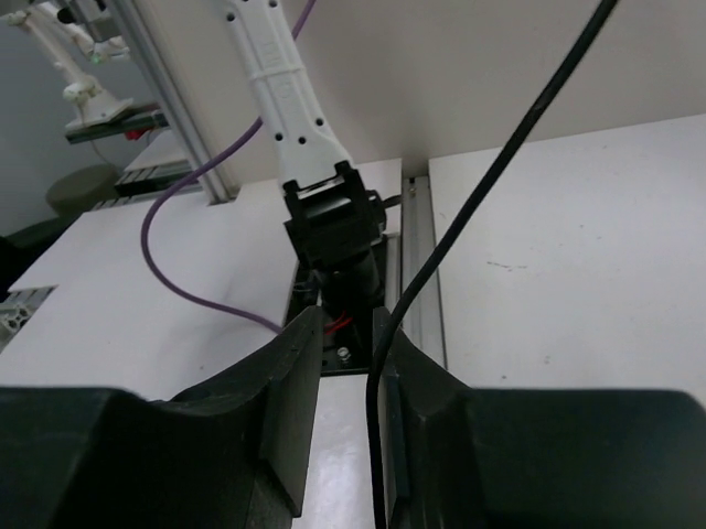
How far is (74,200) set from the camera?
212.9 cm

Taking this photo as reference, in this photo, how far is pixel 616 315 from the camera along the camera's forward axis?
14.96 inches

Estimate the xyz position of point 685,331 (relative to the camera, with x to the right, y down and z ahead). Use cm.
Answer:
(26.7, 5.8, 35.4)

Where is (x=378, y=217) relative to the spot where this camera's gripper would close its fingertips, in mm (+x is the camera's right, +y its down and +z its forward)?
(20, -57, 230)

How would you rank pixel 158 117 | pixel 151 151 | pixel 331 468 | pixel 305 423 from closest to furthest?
pixel 305 423, pixel 331 468, pixel 151 151, pixel 158 117

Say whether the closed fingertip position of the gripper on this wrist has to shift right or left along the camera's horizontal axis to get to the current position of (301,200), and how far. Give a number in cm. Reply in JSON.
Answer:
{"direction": "left", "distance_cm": 4.5}

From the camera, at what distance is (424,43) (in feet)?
1.83

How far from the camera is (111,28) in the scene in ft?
2.34

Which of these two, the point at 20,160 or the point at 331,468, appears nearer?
the point at 331,468

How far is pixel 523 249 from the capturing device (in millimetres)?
471

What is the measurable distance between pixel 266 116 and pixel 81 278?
456mm

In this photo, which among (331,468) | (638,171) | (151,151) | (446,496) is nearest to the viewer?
(446,496)

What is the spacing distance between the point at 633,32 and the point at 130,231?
30.55 inches

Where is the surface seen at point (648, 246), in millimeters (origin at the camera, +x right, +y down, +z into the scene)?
(288, -15, 432)

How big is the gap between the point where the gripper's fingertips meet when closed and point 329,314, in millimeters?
304

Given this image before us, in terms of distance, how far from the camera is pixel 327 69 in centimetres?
59.0

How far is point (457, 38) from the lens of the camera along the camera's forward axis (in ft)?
1.81

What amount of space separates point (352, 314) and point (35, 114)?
8.100ft

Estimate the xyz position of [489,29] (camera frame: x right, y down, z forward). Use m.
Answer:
(0.159, -0.293, 0.541)

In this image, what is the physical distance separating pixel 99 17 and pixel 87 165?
199.7 cm

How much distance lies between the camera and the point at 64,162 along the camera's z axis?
228.5 centimetres

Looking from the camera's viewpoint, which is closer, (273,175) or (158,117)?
(273,175)

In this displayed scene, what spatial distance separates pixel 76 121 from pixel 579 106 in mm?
1206

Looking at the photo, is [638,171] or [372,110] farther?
[372,110]

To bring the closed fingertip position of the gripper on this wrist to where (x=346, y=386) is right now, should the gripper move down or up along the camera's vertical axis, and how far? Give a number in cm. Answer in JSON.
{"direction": "down", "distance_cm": 9.1}

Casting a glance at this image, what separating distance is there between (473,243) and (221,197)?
42.3 centimetres

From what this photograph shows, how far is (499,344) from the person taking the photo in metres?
0.39
